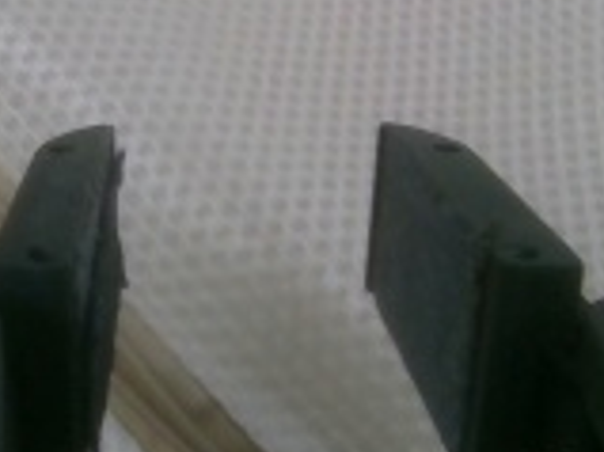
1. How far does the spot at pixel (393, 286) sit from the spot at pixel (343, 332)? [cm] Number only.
5
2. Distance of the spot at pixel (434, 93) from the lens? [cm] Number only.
18
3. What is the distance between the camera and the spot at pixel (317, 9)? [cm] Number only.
18
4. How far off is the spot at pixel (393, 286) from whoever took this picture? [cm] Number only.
11
